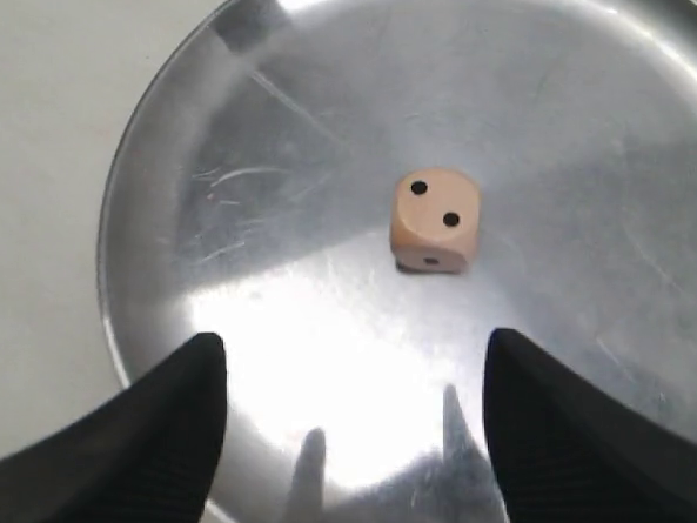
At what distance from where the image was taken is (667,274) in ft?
0.685

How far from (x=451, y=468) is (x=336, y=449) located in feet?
0.124

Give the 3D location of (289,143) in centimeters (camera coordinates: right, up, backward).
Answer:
(-2.5, 4.9, -24.0)

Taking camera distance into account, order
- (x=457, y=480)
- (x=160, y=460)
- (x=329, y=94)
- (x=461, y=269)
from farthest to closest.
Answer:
(x=329, y=94)
(x=461, y=269)
(x=457, y=480)
(x=160, y=460)

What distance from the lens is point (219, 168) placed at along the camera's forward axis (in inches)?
9.35

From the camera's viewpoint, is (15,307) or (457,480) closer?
(457,480)

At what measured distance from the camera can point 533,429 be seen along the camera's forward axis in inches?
3.80

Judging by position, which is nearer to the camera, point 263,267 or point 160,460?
point 160,460

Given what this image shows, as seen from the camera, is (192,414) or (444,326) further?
(444,326)

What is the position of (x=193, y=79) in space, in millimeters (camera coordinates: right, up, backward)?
(-66, 78, -244)

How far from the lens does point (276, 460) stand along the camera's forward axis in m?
0.195

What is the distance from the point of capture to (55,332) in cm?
21.8

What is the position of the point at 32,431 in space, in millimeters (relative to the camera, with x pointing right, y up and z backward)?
(-111, -60, -206)

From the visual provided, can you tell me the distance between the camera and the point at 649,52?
237 millimetres

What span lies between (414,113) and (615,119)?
79mm

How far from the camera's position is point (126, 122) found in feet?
0.813

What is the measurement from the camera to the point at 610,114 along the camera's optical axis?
9.12 inches

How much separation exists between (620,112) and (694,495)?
0.202 m

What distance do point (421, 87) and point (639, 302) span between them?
0.389 feet

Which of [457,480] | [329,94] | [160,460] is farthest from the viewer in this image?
[329,94]

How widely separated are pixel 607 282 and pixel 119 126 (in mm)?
206

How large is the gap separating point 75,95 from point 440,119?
0.162 metres

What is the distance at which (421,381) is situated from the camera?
0.203m
